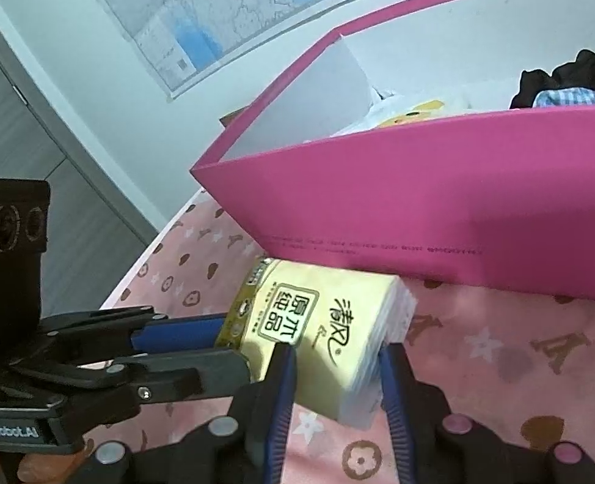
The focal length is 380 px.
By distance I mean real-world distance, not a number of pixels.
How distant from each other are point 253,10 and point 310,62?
18.9 cm

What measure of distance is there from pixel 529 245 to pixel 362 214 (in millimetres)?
78

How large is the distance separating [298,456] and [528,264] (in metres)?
0.14

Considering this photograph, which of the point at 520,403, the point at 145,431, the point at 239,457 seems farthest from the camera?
the point at 145,431

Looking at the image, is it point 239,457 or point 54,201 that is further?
point 54,201

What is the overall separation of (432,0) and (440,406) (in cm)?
32.7

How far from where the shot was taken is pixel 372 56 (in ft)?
1.15

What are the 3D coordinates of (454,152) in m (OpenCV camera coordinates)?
(0.051, -0.030, 0.114)

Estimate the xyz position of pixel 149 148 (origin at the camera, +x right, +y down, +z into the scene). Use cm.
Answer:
(-41.3, -26.0, 97.0)

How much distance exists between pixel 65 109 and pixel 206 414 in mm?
1305

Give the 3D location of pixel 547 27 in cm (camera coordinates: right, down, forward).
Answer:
(18.7, -17.2, 21.0)

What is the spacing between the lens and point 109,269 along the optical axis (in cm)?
127.8

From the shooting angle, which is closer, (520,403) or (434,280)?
(520,403)

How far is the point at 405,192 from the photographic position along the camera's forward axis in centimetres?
14.4

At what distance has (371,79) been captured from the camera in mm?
374

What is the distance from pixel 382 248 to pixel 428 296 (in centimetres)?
3.6

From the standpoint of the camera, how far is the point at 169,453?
72mm

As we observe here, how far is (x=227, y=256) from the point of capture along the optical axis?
35.9 centimetres

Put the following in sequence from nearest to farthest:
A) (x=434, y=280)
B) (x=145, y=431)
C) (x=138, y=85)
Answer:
(x=434, y=280), (x=145, y=431), (x=138, y=85)

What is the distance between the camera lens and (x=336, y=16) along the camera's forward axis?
38.3 centimetres

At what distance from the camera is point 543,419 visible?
0.379 ft

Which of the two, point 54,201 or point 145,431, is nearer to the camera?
point 145,431

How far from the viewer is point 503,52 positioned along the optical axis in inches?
10.28
